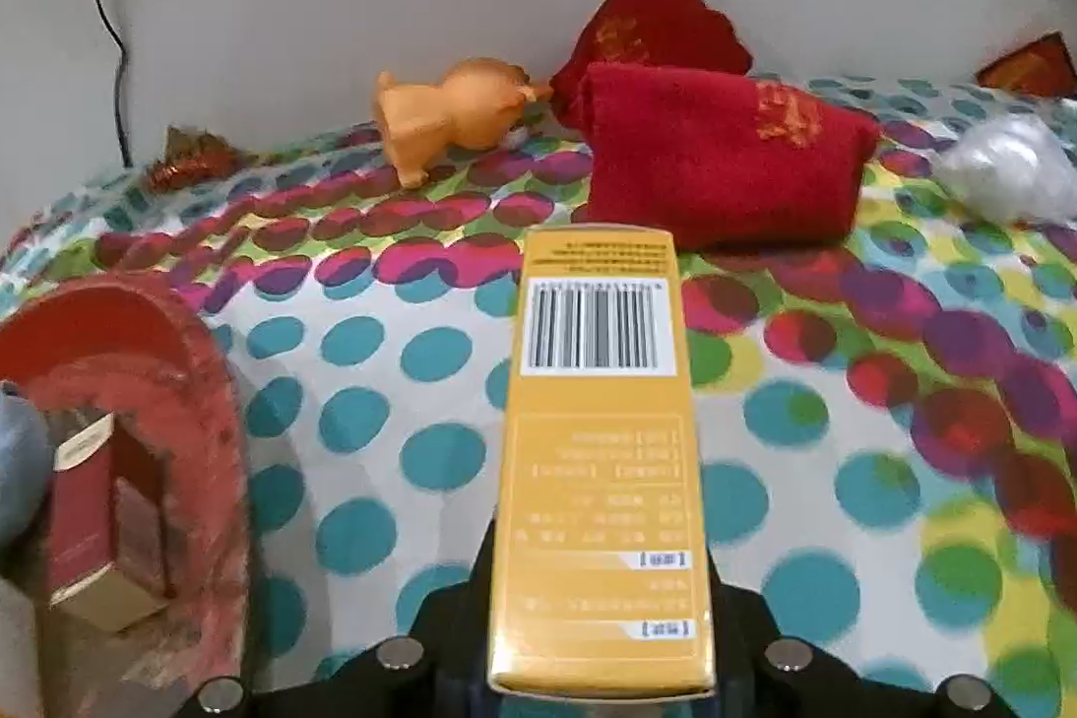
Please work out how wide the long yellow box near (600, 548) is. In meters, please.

0.030 meters

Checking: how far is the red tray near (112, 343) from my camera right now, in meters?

0.209 meters

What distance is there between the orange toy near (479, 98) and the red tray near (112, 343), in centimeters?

20.3 centimeters

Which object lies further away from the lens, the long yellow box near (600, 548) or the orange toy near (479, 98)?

the orange toy

